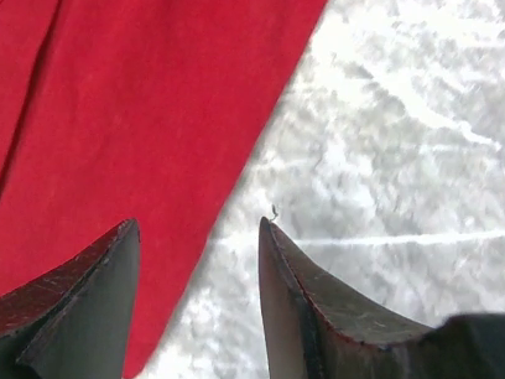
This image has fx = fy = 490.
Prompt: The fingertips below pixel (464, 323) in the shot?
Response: No.

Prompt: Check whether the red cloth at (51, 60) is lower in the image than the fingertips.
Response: No.

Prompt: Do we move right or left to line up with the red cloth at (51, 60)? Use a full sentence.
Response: The side of the gripper that the red cloth at (51, 60) is on is the left.

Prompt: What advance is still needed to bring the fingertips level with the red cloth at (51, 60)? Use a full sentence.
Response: The red cloth at (51, 60) lies ahead of the gripper tips, along the gripper axis, by 0.118 m.

